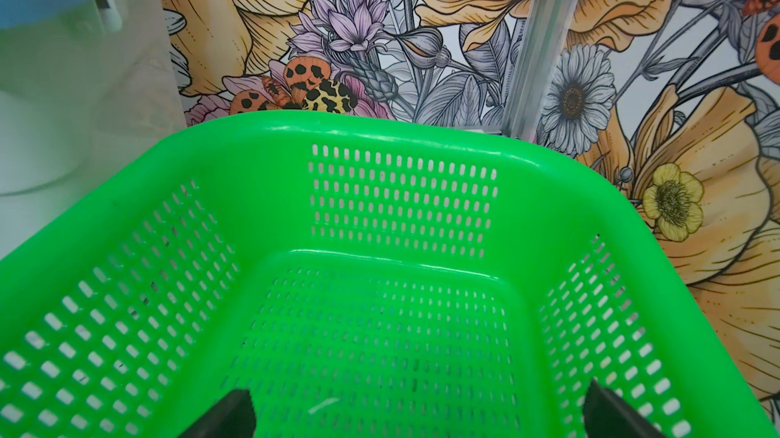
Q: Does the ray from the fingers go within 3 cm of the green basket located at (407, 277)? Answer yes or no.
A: No.
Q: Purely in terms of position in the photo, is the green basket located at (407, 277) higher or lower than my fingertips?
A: Higher.
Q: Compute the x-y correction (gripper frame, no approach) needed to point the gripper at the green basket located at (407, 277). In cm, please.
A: Left by 1.2 cm / down by 6.9 cm.
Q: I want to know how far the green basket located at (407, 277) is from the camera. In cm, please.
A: About 25.4 cm.
